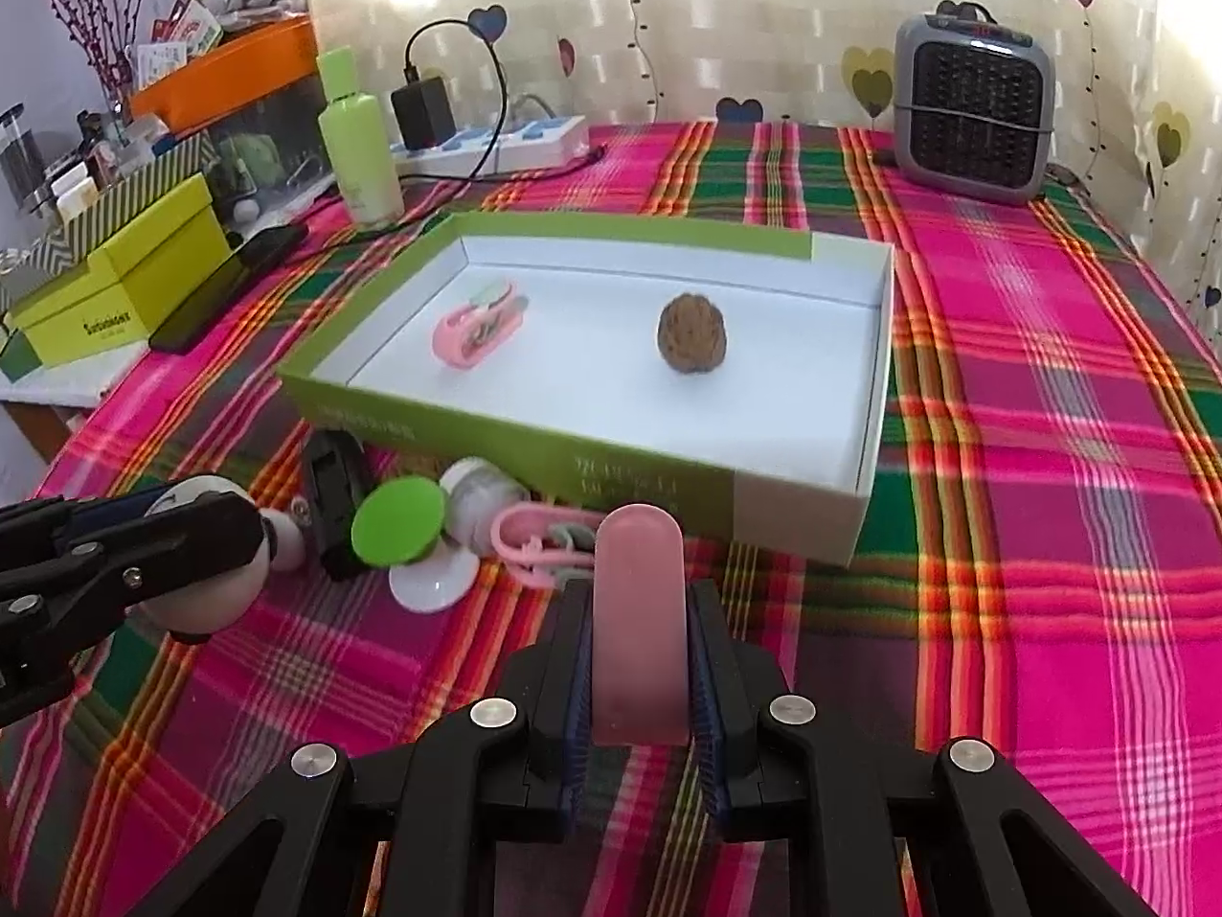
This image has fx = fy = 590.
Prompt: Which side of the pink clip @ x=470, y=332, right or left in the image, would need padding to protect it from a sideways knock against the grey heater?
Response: Right

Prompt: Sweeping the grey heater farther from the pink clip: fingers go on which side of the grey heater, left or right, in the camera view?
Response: Left

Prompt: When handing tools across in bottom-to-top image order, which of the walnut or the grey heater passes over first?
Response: The walnut

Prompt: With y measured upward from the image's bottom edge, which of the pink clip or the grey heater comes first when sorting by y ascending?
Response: The pink clip

